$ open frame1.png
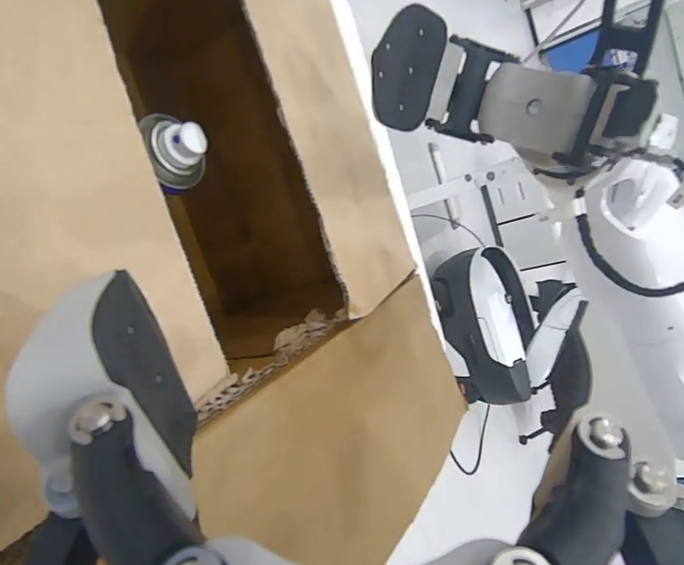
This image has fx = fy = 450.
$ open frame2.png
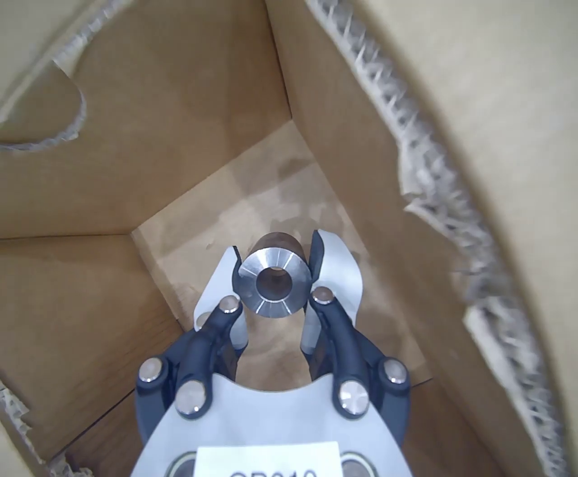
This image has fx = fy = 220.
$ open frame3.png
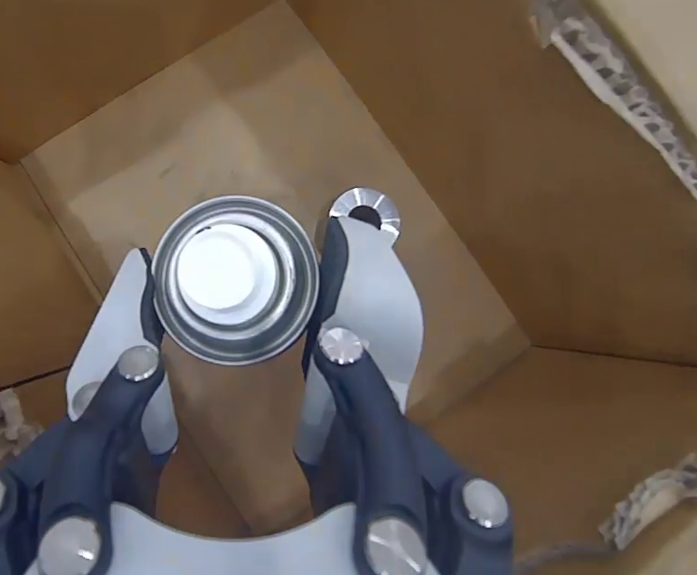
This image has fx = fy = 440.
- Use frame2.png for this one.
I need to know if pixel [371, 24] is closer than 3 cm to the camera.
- no
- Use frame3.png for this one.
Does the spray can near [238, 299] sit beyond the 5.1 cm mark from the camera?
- yes
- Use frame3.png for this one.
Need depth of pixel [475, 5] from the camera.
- roughly 16.9 cm
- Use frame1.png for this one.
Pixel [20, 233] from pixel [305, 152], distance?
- roughly 14.7 cm
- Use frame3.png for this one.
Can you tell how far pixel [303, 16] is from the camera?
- roughly 27.7 cm
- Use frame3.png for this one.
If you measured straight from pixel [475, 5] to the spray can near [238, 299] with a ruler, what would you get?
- roughly 15.6 cm
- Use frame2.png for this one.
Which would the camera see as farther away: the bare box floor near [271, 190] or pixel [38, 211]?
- the bare box floor near [271, 190]
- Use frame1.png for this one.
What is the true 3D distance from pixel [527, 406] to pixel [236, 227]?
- roughly 288.3 cm
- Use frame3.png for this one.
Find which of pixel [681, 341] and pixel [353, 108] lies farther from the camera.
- pixel [353, 108]
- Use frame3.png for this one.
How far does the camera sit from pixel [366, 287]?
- roughly 9.8 cm
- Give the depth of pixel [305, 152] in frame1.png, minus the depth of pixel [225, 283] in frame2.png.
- 14.6 cm
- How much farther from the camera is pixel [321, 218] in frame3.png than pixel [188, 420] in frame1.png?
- 16.9 cm
